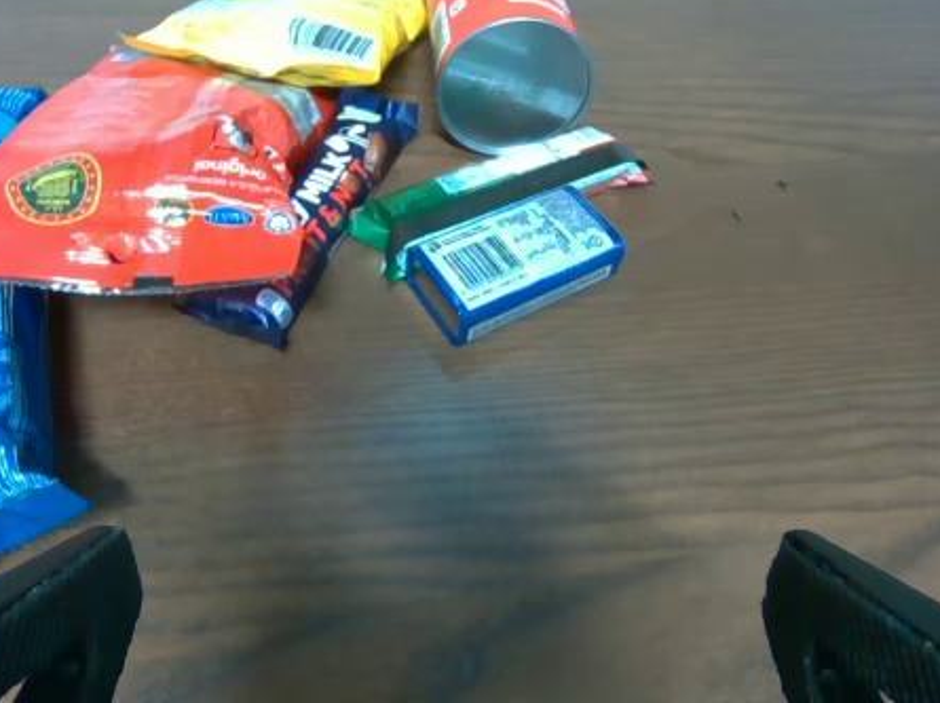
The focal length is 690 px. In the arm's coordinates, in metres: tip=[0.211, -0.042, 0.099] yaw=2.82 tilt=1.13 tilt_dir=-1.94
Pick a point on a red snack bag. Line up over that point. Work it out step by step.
Red snack bag: at (125, 199)
Where the gripper would land: below the image
Error right in the image ≈ -0.095 m
Error up in the image ≈ 0.131 m
Image right, in the arm's axes = (cos(yaw), sin(yaw)) = (cos(2.82), sin(2.82)) = (-0.949, 0.316)
Image up, in the arm's axes = (-sin(yaw), cos(yaw)) = (-0.316, -0.949)
Move = error right * image right + error up * image up = -0.095 * (-0.949, 0.316) + 0.131 * (-0.316, -0.949) = (0.049, -0.154) m
Target = tip + move = (0.211, -0.042) + (0.049, -0.154) = (0.260, -0.196) m
Distance to move = sqrt(0.049^2 + (-0.154)^2) = 0.162 m
Lined up already (within 0.02 m)? 0.162 >= 0.02, so no
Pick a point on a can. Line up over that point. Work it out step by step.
Can: at (514, 60)
Where the gripper would land: below the image
Error right in the image ≈ 0.035 m
Error up in the image ≈ 0.229 m
Image right, in the arm's axes = (cos(yaw), sin(yaw)) = (cos(2.82), sin(2.82)) = (-0.949, 0.316)
Image up, in the arm's axes = (-sin(yaw), cos(yaw)) = (-0.316, -0.949)
Move = error right * image right + error up * image up = 0.035 * (-0.949, 0.316) + 0.229 * (-0.316, -0.949) = (-0.106, -0.206) m
Target = tip + move = (0.211, -0.042) + (-0.106, -0.206) = (0.105, -0.248) m
Distance to move = sqrt((-0.106)^2 + (-0.206)^2) = 0.232 m
Lined up already (within 0.02 m)? 0.232 >= 0.02, so no
